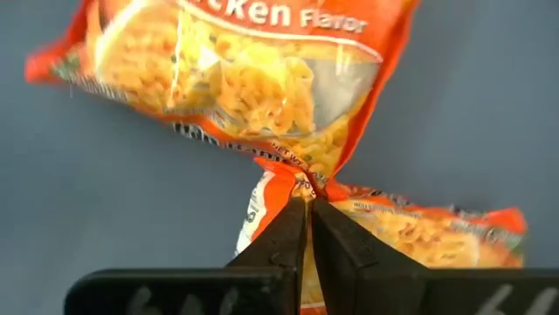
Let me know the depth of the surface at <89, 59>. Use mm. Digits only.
110
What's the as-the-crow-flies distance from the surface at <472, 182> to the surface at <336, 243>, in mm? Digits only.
117
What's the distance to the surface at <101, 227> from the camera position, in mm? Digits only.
149
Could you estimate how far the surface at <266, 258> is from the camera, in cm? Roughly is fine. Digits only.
6
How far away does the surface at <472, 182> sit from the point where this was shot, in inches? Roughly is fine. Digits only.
6
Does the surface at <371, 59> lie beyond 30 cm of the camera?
No
